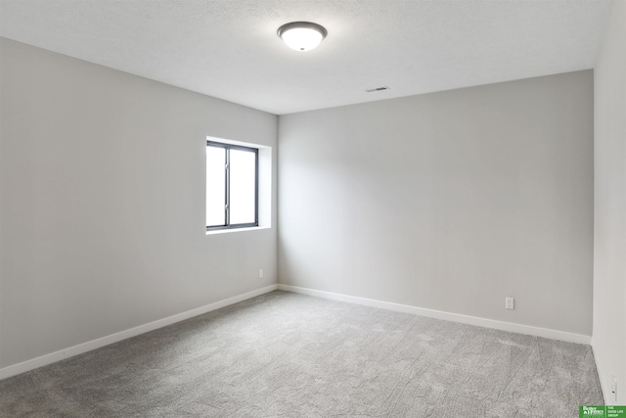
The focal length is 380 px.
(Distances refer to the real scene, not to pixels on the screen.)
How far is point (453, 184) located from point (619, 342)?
235cm

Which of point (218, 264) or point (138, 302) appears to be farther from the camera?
point (218, 264)

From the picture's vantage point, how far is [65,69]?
3119 mm

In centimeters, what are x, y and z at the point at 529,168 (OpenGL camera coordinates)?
(211, 39, -369)

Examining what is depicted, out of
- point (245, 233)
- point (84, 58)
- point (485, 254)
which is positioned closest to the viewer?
point (84, 58)

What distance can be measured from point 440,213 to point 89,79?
366 cm

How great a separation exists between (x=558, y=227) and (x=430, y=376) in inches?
75.5

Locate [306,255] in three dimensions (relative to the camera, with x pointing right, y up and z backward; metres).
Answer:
(-0.09, -0.64, -5.25)

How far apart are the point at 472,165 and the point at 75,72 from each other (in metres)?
3.83

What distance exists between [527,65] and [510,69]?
0.14 meters

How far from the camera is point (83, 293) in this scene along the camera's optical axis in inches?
129

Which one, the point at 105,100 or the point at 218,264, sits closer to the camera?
the point at 105,100

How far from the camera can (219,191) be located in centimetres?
489

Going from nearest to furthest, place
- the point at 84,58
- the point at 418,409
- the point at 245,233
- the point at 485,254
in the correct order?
the point at 418,409, the point at 84,58, the point at 485,254, the point at 245,233

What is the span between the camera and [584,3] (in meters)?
2.27

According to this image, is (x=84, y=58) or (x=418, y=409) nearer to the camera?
(x=418, y=409)

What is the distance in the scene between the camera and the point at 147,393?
261cm

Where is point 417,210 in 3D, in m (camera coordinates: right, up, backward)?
(1.20, -0.02, -4.36)

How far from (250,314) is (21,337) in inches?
82.8

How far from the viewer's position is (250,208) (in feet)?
17.7

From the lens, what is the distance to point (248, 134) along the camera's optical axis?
4977 mm

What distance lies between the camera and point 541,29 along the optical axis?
263 centimetres

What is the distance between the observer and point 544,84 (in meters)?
3.61
